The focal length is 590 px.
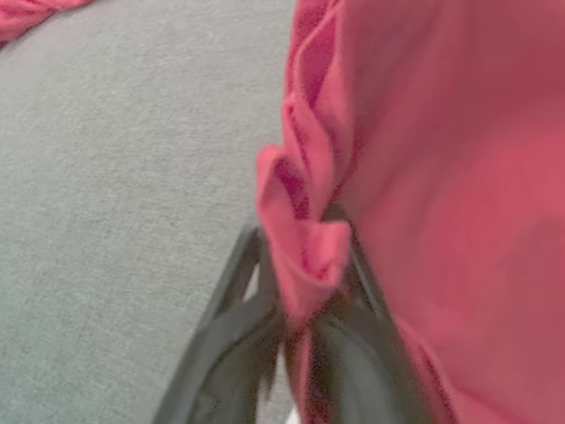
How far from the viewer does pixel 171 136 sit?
0.911 ft

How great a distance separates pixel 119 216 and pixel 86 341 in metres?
0.057

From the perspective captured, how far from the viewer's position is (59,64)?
399mm

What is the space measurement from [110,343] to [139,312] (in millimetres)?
18

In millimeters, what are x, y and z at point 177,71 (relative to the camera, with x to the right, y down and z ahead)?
(-54, -73, 303)

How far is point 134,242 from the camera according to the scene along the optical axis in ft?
0.843

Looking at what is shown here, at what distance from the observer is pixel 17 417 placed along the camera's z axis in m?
0.259

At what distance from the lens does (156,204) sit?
0.261 metres

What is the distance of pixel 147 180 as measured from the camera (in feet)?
0.893

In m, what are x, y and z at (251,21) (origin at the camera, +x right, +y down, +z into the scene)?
(-0.016, -0.095, 0.288)

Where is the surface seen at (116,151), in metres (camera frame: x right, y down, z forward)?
(-0.084, -0.031, 0.301)

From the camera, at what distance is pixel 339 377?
0.233 feet

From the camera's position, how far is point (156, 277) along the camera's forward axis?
0.788ft

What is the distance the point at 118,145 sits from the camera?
0.301 metres
